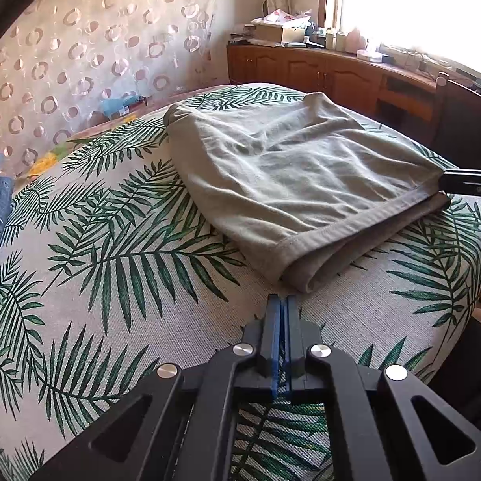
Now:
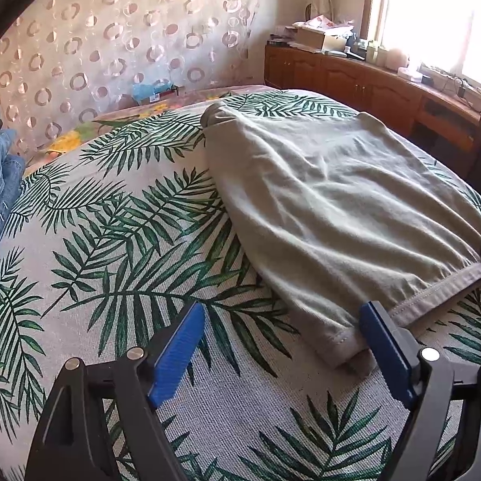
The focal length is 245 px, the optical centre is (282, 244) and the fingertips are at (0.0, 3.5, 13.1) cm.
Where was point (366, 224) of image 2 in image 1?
[299, 177]
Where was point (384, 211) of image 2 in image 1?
[315, 166]
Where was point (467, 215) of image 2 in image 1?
[402, 157]
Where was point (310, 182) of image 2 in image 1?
[252, 153]
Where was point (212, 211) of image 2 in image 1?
[175, 188]
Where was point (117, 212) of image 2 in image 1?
[99, 203]
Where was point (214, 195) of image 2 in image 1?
[176, 176]
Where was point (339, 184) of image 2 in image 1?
[276, 152]
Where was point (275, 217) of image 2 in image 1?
[220, 180]
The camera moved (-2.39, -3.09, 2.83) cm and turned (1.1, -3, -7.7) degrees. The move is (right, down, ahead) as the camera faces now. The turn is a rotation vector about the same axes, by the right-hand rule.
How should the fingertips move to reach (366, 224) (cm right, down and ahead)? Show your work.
Match in image 1: (299, 177)
Lens distortion: small
Corrected for the turn = (299, 177) rotated by (-1.1, 3, 7.7) degrees = (320, 185)
Shift in x = 320 - 366 = -46 px
Pixels from centre = 320 - 282 = 38 px
Depth = (focal length · move right - pixels from centre · move ahead) / shift = (245 · (-2.39) - 38 · 2.83) / (-46) = (-585.55 - 107.54) / (-46) = -693.09 / (-46) = 15.1 cm
Right of the camera ≈ 5.5 cm
Down from the camera ≈ -1.3 cm
From the fingertips = (right, down, depth) - fingertips = (5.5, -1.3, 15.1) - (0.0, 3.5, 13.1) = (5.5, -4.8, 2.0) cm
Between the fingers? no
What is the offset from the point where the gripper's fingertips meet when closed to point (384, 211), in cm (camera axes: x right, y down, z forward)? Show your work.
Match in image 1: (315, 166)
Lens distortion: too large to triangulate
Estimated depth ≈ 15.7 cm
Right of the camera ≈ 7.0 cm
Down from the camera ≈ -2.2 cm
From the fingertips = (right, down, depth) - fingertips = (7.0, -2.2, 15.7) - (0.0, 3.5, 13.1) = (7.0, -5.7, 2.6) cm
Between the fingers? no
